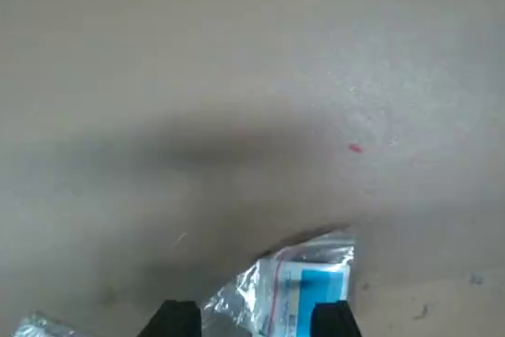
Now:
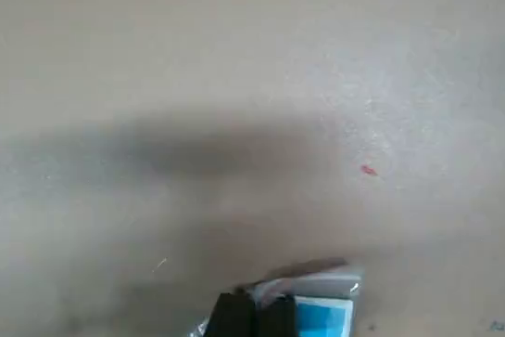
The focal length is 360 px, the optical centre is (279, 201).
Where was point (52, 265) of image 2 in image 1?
[89, 243]
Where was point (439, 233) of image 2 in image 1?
[421, 201]
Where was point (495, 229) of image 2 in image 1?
[470, 196]
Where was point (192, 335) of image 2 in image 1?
[211, 299]
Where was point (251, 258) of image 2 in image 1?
[259, 230]
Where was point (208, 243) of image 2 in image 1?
[221, 219]
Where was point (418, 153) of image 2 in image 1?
[399, 132]
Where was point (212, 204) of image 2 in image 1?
[223, 185]
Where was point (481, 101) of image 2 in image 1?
[453, 84]
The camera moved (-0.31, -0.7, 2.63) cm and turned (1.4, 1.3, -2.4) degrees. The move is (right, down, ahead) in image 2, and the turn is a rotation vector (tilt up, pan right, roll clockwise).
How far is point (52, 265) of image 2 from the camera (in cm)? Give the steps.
In image 1: (89, 243)
Lens distortion: small
Without the rotation = (89, 243) rotated by (-1.4, -1.3, 2.4) degrees = (76, 244)
Parallax in x = 76 − 52 = 24 px
Pixels from centre = 76 − 279 = -203 px
Depth = (focal length × move right − pixels from centre × move ahead) / parallax = (360 × (-0.31) − (-203) × 2.63) / 24 = (-111.6 − (-533.89)) / 24 = 422.29 / 24 = 17.6 cm
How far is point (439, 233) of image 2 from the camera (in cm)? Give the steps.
In image 1: (421, 201)
Lens distortion: small
Without the rotation = (421, 201) rotated by (-1.4, -1.3, 2.4) degrees = (411, 215)
Parallax in x = 411 − 439 = -28 px
Pixels from centre = 411 − 279 = 132 px
Depth = (focal length × move right − pixels from centre × move ahead) / parallax = (360 × (-0.31) − 132 × 2.63) / (-28) = (-111.6 − 347.16) / (-28) = -458.76 / (-28) = 16.4 cm
